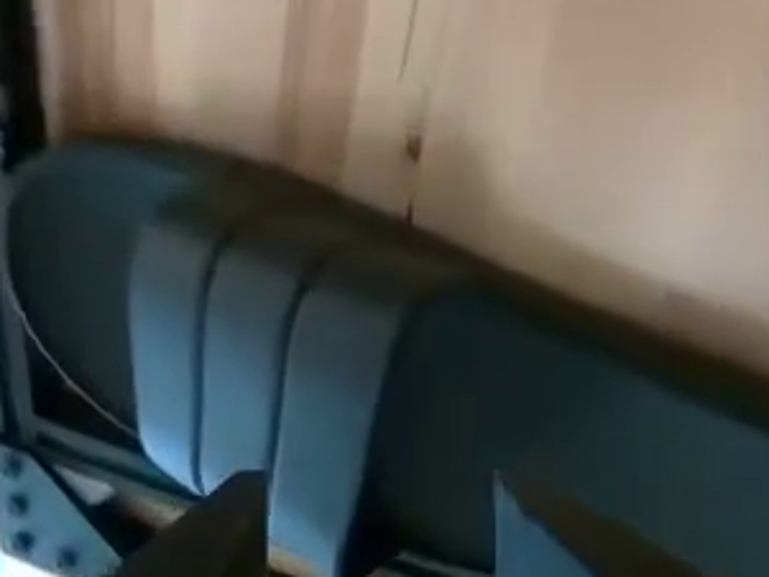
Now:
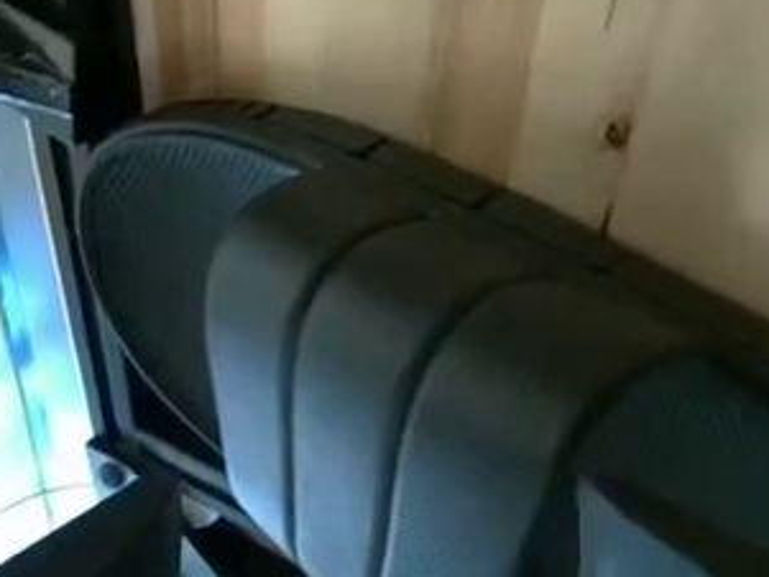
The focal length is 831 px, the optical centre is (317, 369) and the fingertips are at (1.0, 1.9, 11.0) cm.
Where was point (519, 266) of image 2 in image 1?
[356, 233]
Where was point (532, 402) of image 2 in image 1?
[372, 318]
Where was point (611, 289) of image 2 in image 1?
[416, 247]
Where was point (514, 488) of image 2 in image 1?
[364, 385]
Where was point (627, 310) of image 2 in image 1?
[426, 258]
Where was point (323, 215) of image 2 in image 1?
[217, 206]
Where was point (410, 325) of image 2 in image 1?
[287, 281]
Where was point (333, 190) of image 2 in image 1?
[223, 187]
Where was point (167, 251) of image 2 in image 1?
[84, 254]
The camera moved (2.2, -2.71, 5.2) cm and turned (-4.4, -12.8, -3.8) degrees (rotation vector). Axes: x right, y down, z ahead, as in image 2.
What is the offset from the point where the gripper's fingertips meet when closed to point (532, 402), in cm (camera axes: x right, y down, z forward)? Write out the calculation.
Match in image 1: (372, 318)
Lens distortion: small
Corrected for the turn = (372, 318) rotated by (4.4, 12.8, 3.8) degrees = (571, 260)
Shift in y = 260 - 402 = -142 px
Pixels from centre = 260 - 369 = -109 px
Depth = (focal length · move down - pixels from centre · move ahead) / shift = (831 · (-2.71) - (-109) · 5.2) / (-142) = (-2252.01 - (-566.8)) / (-142) = -1685.21 / (-142) = 11.9 cm
Right of the camera = (x - centre x) · depth / focal length = (532 - 317) · 11.9 / 831 = 3.1 cm
Down from the camera = (y - centre y) · depth / focal length = (402 - 369) · 11.9 / 831 = 0.5 cm
From the fingertips = (right, down, depth) - fingertips = (3.1, 0.5, 11.9) - (1.0, 1.9, 11.0) = (2.1, -1.4, 0.9) cm
Would the fingertips close on that exact spot? maybe
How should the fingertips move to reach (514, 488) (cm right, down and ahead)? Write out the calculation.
Match in image 1: (364, 385)
Lens distortion: small
Corrected for the turn = (364, 385) rotated by (4.4, 12.8, 3.8) degrees = (557, 330)
Shift in y = 330 - 488 = -158 px
Pixels from centre = 330 - 369 = -39 px
Depth = (focal length · move down - pixels from centre · move ahead) / shift = (831 · (-2.71) - (-39) · 5.2) / (-158) = (-2252.01 - (-202.8)) / (-158) = -2049.21 / (-158) = 13.0 cm
Right of the camera = (x - centre x) · depth / focal length = (514 - 317) · 13.0 / 831 = 3.1 cm
Down from the camera = (y - centre y) · depth / focal length = (488 - 369) · 13.0 / 831 = 1.9 cm
From the fingertips = (right, down, depth) - fingertips = (3.1, 1.9, 13.0) - (1.0, 1.9, 11.0) = (2.1, 0.0, 2.0) cm
Would the fingertips close on that exact spot? no
